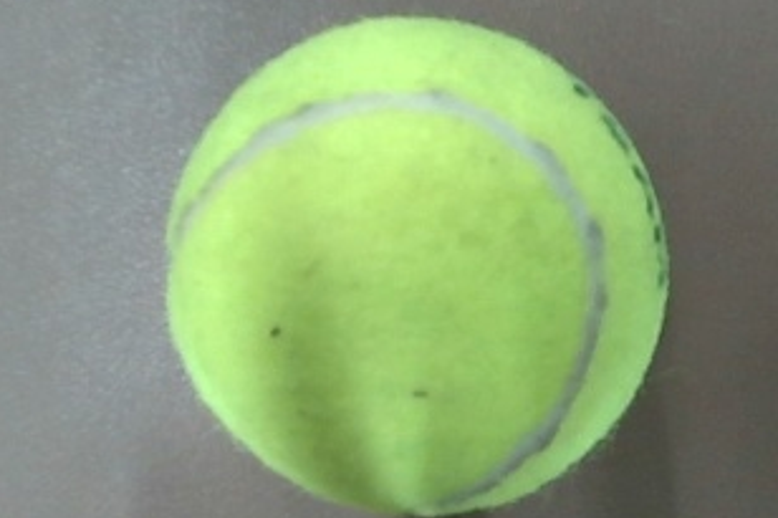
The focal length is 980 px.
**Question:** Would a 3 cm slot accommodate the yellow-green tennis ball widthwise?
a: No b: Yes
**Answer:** a

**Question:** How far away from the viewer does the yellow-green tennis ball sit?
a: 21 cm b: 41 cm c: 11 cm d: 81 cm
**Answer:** c

